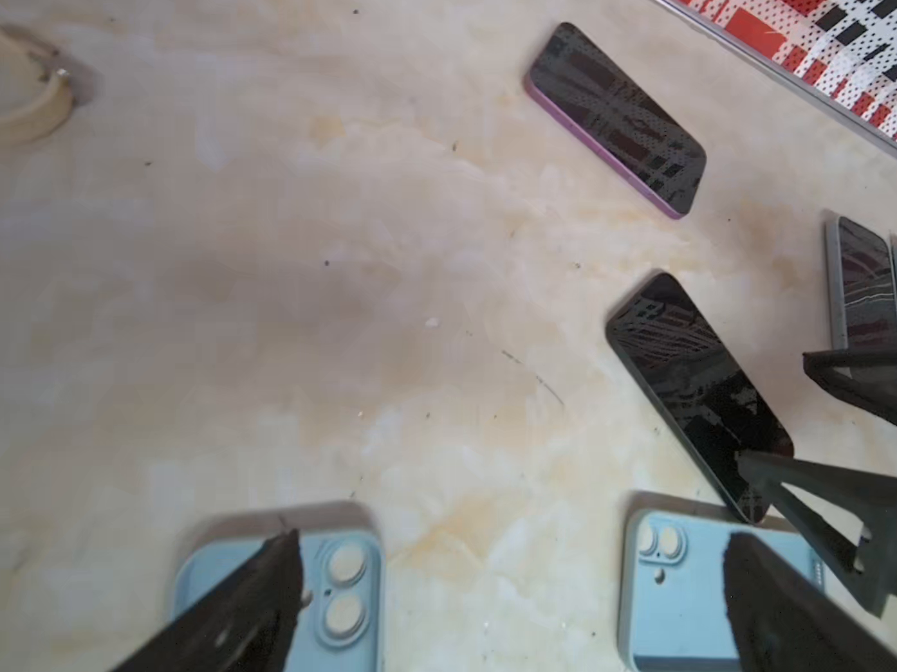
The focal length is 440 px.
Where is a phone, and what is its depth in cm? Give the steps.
Pixel: (583, 90)
Opposite edges: (541, 51), (696, 191)
Apparent span = √((696 − 541)² + (191 − 51)²) = 209 px
Physical span ≈ 14.5 cm
Distance = focal length × physical span / apparent span = 440 × 14.5 / 209 = 30.5 cm
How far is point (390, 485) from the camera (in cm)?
20.0
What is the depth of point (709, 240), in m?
0.327
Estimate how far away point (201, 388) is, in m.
0.182
